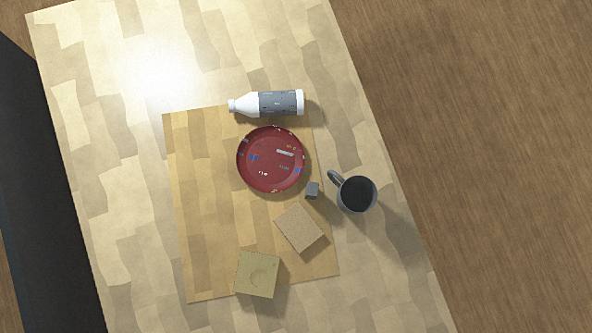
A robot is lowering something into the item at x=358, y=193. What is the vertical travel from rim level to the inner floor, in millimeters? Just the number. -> 91
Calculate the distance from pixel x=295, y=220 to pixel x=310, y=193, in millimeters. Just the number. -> 72
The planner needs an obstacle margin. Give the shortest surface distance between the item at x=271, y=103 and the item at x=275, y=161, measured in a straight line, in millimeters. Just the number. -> 18
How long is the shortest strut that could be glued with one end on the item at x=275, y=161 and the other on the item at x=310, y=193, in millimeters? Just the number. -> 20
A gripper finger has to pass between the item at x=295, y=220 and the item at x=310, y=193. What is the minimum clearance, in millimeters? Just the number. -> 15
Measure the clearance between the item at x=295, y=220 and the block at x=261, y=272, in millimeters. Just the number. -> 35
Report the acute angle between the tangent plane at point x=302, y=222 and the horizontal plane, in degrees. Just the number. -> 0
